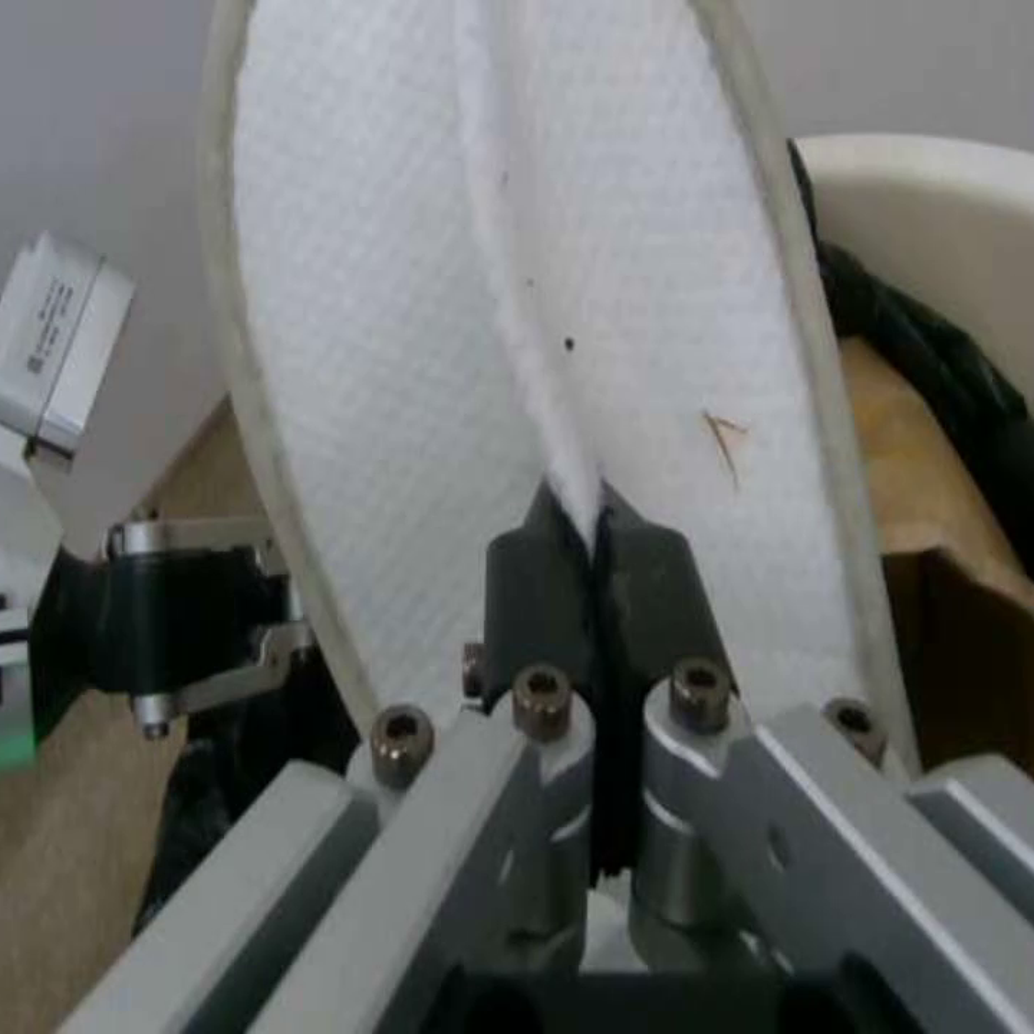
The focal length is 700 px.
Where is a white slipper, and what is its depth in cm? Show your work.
Position in the image: (507, 246)
Endpoints: (245, 446), (831, 334)
Apparent span = sqrt((831 - 245)^2 + (446 - 334)^2) = 597 px
True span: about 12.0 cm
Depth = focal length * true span / apparent span = 700 * 12.0 / 597 = 14.1 cm
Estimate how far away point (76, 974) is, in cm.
56.1
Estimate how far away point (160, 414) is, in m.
0.757
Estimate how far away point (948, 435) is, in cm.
16.2
